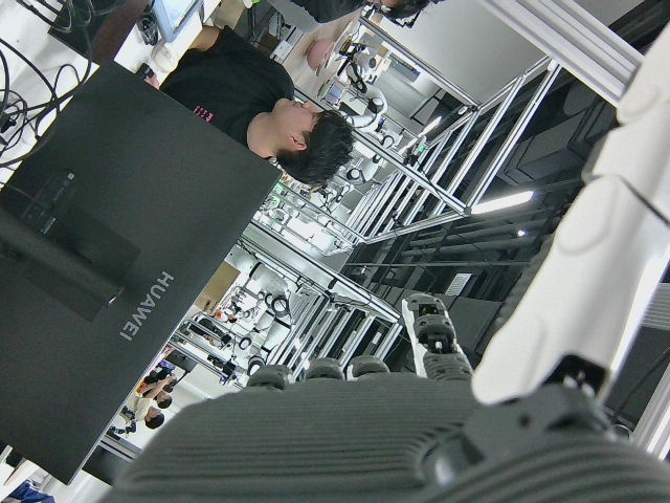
The camera sees the surface at <374, 394> at a depth of 0.109 m.
The camera sees the surface at <540, 367> at a depth of 0.086 m.
The camera sees the surface at <588, 279> at a depth of 0.089 m.
The camera sees the surface at <169, 262> at a depth of 0.684 m.
The camera sees the surface at <162, 179> at a depth of 0.696 m.
The camera sees the surface at <186, 175> at a depth of 0.698 m.
